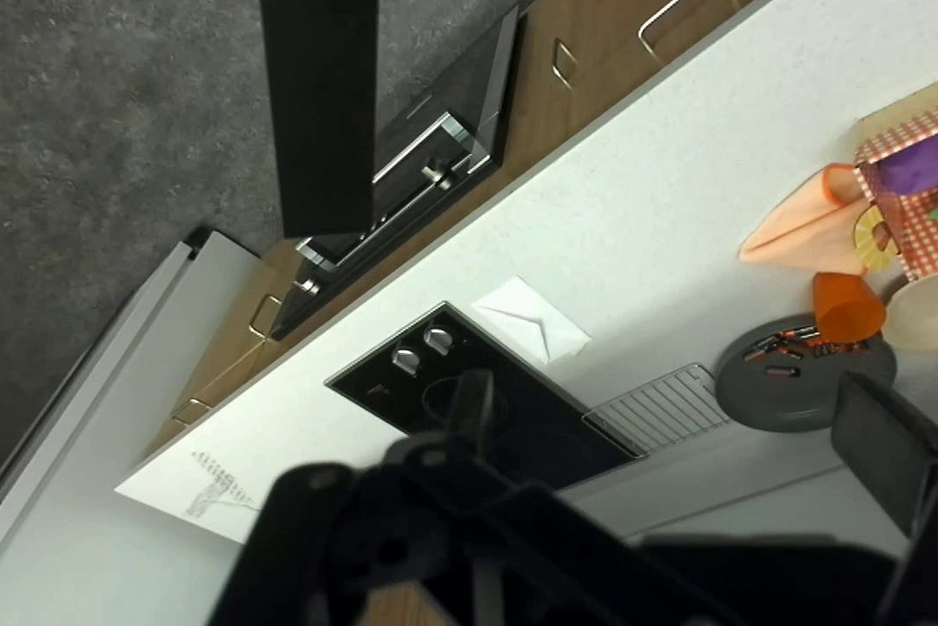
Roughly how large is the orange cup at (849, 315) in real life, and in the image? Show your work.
Real size ≈ 8.7 cm
Edges: (847, 273), (851, 344)
Size in the image = √((851 - 847)² + (344 - 273)²) = 71 px
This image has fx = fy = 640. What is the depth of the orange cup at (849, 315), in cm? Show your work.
Distance from the camera = focal length · real size / size in the image = 640 · 8.7 / 71 = 78.4 cm
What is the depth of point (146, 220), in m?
2.006
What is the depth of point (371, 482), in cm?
11.6
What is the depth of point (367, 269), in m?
1.031
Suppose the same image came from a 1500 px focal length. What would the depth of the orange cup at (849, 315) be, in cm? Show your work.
Distance from the camera = focal length · real size / size in the image = 1500 · 8.7 / 71 = 183.8 cm
